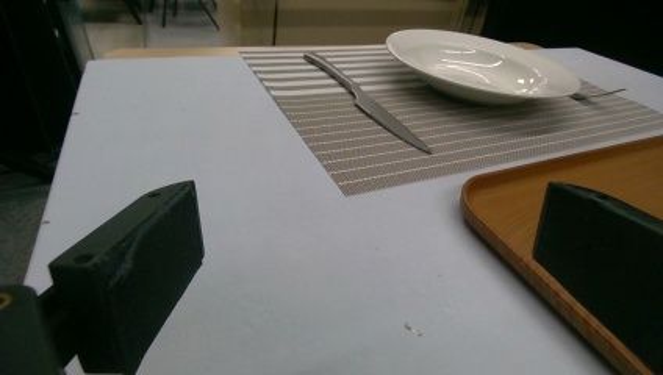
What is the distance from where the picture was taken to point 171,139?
250 millimetres

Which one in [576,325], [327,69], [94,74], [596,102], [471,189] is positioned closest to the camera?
[576,325]

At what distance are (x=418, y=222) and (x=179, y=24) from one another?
10.462 ft

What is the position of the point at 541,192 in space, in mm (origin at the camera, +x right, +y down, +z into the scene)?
(151, 4, 242)

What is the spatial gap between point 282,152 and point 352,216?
8.0cm

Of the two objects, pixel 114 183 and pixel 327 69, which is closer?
pixel 114 183

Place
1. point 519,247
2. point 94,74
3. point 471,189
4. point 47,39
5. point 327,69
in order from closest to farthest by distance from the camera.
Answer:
point 519,247
point 471,189
point 94,74
point 327,69
point 47,39

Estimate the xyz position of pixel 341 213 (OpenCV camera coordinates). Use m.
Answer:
(0.006, 0.016, 0.209)

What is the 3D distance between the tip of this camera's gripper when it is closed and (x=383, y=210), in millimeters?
107

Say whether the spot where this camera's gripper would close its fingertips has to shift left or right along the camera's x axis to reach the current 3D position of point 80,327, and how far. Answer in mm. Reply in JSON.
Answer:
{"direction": "left", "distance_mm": 53}

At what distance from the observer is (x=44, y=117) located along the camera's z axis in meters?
1.144

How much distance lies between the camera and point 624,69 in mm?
567

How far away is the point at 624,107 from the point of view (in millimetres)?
421

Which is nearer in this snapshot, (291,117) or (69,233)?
(69,233)

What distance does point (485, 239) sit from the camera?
0.193 meters

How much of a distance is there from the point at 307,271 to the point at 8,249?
3.638 ft

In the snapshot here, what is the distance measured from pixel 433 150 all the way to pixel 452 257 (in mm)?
115

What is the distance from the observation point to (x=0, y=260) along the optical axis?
33.93 inches

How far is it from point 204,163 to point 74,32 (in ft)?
4.483

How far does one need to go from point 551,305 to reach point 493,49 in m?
0.389

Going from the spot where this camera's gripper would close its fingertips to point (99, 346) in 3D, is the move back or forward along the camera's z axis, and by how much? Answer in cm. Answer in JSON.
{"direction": "back", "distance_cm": 5.3}

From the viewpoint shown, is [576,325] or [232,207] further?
[232,207]

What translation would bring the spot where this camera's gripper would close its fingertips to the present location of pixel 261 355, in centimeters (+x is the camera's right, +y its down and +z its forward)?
(-3.8, 6.7, 2.6)

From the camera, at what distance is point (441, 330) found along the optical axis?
6.09 inches

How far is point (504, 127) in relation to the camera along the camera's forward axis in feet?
1.089

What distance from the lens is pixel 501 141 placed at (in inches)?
12.12

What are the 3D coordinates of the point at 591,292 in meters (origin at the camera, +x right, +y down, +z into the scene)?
(0.062, 0.025, 0.080)
